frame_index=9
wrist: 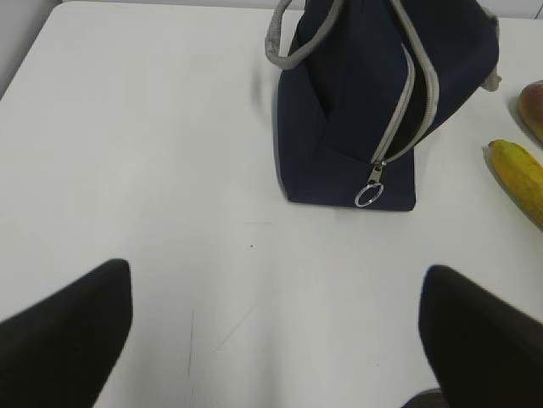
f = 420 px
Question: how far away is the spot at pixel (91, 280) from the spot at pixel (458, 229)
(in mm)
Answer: The straight-line distance between the spot at pixel (458, 229) and the spot at pixel (91, 280) is 402 millimetres.

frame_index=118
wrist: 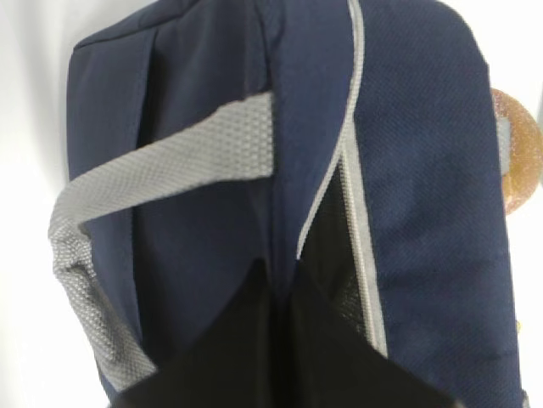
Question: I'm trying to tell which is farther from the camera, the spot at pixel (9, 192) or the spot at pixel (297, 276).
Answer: Of the spot at pixel (9, 192) and the spot at pixel (297, 276), the more distant from the viewpoint is the spot at pixel (9, 192).

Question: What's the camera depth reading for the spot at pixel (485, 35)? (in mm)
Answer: The distance between the lens and the spot at pixel (485, 35) is 417 millimetres.

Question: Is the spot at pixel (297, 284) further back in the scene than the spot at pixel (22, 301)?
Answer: No

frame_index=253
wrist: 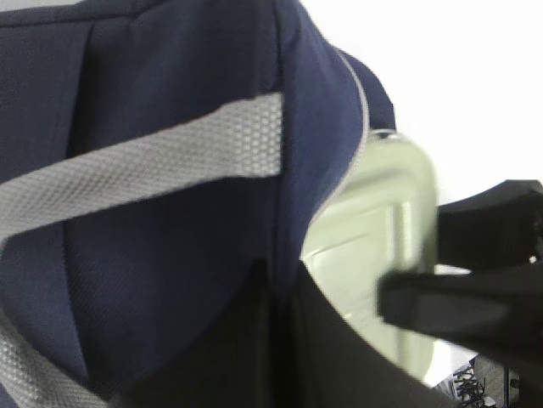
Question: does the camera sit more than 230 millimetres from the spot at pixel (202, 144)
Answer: No

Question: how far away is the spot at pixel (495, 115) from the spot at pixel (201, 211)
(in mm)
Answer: The distance of the spot at pixel (201, 211) from the spot at pixel (495, 115) is about 604 millimetres.

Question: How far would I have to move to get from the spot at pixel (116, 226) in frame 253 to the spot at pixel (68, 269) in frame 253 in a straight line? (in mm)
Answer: In the real scene, the spot at pixel (116, 226) in frame 253 and the spot at pixel (68, 269) in frame 253 are separated by 20 millimetres, point to point.

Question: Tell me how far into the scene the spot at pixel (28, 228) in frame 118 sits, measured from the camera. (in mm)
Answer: By my estimate, the spot at pixel (28, 228) in frame 118 is 281 millimetres from the camera.

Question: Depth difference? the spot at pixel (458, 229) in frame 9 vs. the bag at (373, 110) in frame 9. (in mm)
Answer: The difference in camera distance, the spot at pixel (458, 229) in frame 9 minus the bag at (373, 110) in frame 9, is 107 millimetres.

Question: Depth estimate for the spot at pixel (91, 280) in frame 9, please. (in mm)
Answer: From where the picture was taken, the spot at pixel (91, 280) in frame 9 is about 99 millimetres away.

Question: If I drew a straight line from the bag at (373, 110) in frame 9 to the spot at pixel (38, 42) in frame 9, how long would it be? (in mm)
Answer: The spot at pixel (38, 42) in frame 9 lies at a distance from the bag at (373, 110) in frame 9 of about 508 millimetres.

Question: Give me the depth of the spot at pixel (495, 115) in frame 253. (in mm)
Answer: The camera sees the spot at pixel (495, 115) in frame 253 at a depth of 607 millimetres.

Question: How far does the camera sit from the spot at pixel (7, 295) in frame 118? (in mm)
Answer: From where the picture was taken, the spot at pixel (7, 295) in frame 118 is about 278 millimetres away.

